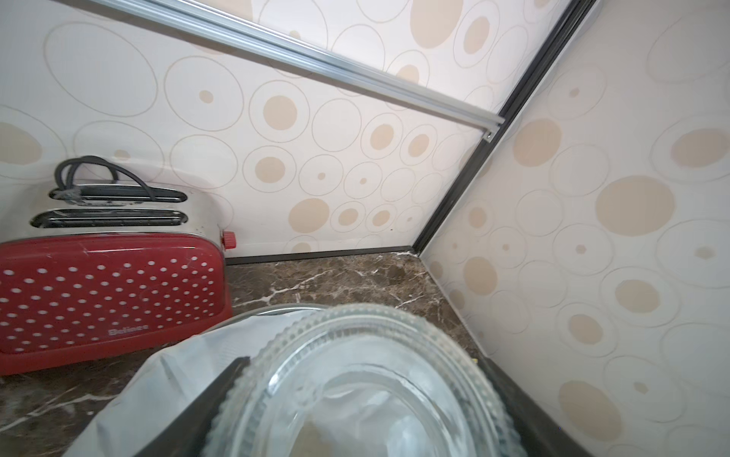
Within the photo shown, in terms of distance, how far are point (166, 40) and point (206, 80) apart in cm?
5.7

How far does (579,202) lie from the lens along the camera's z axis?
0.55 meters

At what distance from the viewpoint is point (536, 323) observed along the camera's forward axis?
2.012 ft

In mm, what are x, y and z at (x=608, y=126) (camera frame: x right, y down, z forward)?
(495, -192, 510)

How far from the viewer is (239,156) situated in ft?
1.56

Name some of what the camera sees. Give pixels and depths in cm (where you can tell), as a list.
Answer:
- clear glass jar [364,387]
- red polka-dot toaster [110,289]: 32.9 cm

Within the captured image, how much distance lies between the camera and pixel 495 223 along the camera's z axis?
70.1 centimetres

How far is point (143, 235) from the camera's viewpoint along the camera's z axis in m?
0.33

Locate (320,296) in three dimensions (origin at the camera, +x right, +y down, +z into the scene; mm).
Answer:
(-98, 149, 601)

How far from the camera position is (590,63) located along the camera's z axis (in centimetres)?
53.6

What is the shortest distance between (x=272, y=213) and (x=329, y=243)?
19.7cm

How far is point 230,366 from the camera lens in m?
0.08

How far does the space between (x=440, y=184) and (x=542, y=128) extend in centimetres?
27.0

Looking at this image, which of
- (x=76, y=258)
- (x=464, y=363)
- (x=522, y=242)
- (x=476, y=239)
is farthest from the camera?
(x=476, y=239)

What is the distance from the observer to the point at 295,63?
381 millimetres

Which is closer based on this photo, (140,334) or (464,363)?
(464,363)

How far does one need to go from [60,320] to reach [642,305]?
2.990 ft

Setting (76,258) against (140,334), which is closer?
(76,258)
